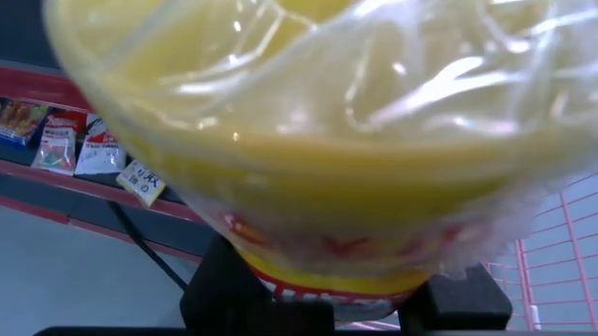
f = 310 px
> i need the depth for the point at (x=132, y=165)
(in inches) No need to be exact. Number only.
29
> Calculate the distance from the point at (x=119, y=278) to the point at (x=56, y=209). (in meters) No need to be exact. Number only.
0.36
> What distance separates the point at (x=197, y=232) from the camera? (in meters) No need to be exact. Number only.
1.07
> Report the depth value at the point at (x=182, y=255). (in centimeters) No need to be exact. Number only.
105
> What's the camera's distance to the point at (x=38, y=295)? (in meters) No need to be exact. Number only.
1.15
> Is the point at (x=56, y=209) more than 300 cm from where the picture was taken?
no
